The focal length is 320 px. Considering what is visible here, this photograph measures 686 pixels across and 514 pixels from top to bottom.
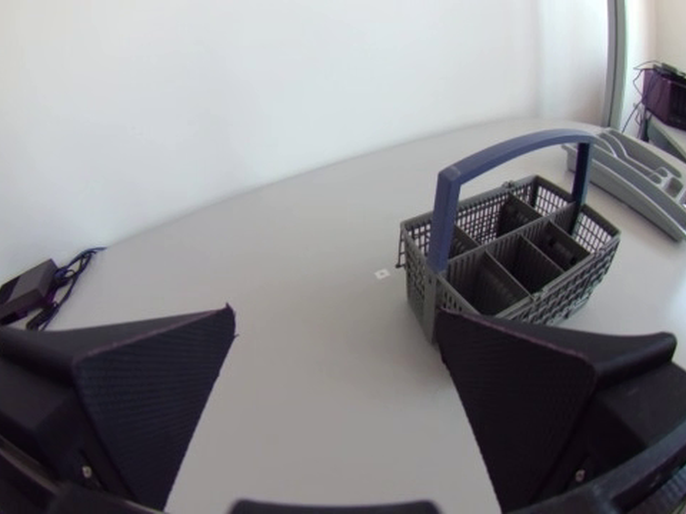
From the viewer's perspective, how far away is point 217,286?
1.571 ft

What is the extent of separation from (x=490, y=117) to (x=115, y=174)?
101.3cm

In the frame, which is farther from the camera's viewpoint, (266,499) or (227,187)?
(227,187)

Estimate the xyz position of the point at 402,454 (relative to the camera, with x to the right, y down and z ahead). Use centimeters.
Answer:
(5.7, 18.8, 26.3)

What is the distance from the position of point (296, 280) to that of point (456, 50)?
70.3 centimetres

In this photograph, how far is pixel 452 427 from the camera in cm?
27.4

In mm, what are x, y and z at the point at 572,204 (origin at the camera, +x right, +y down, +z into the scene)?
(272, -56, 311)

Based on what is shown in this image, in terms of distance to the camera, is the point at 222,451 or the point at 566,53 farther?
the point at 566,53

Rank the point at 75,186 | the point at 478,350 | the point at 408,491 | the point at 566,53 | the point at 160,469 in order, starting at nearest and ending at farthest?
the point at 160,469 < the point at 478,350 < the point at 408,491 < the point at 75,186 < the point at 566,53

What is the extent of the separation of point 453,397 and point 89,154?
0.77 m

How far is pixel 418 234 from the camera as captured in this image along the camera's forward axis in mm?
352

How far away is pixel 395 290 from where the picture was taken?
0.42m

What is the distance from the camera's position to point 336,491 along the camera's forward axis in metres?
0.24

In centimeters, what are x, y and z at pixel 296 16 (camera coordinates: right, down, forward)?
(-9.1, -48.2, 51.7)

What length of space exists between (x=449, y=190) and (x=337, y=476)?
0.27m

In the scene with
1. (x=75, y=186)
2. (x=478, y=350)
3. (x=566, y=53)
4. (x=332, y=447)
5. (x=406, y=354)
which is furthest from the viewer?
(x=566, y=53)

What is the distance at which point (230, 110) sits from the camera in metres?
0.59

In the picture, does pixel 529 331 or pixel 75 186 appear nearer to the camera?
pixel 529 331

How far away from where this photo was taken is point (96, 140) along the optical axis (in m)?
0.50

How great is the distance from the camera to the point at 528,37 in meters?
0.71

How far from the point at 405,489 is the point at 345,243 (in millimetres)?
365

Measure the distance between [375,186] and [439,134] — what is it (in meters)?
0.31

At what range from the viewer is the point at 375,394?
317mm
